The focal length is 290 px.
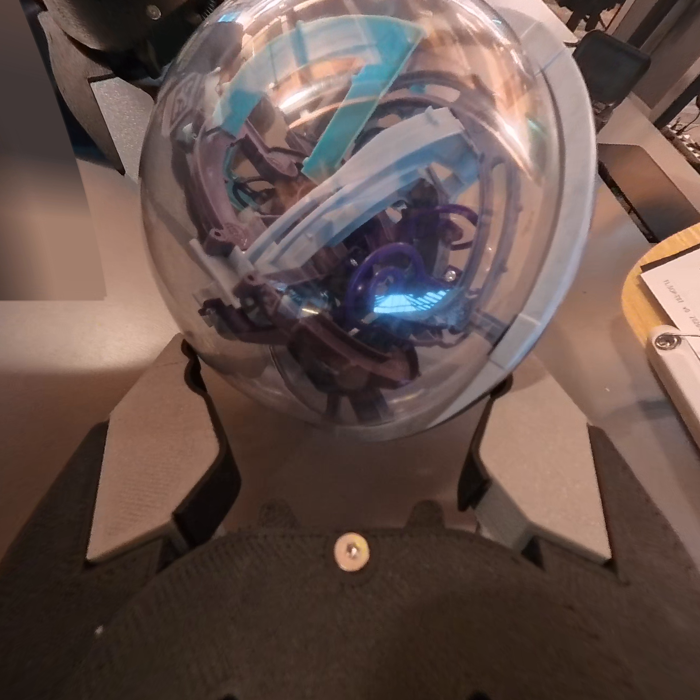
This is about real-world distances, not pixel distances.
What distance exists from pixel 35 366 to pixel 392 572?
0.777ft

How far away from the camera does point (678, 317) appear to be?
0.663 feet

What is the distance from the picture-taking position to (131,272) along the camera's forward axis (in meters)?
0.21

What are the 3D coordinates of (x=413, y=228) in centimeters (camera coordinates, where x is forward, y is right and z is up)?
(7.9, 1.7, 3.3)

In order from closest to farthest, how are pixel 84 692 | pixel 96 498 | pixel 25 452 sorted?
1. pixel 84 692
2. pixel 96 498
3. pixel 25 452

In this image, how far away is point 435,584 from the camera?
46mm

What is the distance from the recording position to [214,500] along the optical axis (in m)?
0.07

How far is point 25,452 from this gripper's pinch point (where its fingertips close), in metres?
0.19

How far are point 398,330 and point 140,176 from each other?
0.317ft

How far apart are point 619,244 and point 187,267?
0.42 metres

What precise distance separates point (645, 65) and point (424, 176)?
1.469 feet

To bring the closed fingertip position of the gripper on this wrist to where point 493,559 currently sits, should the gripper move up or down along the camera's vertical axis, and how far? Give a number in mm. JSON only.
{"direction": "down", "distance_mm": 49}

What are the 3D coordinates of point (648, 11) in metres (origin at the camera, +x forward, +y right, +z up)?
(0.516, 0.524, 0.594)

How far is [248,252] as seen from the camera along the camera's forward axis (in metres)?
0.08

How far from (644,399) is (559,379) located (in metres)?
0.07

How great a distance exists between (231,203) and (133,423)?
6.5 cm

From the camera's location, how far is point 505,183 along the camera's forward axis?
7.6cm

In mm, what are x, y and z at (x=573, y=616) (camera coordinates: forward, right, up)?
(43, 33, -39)

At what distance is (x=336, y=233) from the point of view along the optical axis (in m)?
0.08

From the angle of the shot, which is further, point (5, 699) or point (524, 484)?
point (524, 484)

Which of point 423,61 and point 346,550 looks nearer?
point 346,550

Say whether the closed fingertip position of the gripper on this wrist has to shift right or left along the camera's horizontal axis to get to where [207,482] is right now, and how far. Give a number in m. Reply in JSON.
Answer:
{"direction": "left", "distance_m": 0.031}

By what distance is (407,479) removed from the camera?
0.608 feet

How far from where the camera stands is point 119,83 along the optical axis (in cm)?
14.0

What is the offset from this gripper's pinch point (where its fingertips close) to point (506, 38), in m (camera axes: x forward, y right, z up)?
(-0.077, 0.041, 0.066)

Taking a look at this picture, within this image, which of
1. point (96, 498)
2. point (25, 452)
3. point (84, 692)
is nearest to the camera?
point (84, 692)

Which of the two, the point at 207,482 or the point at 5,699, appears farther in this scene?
the point at 207,482
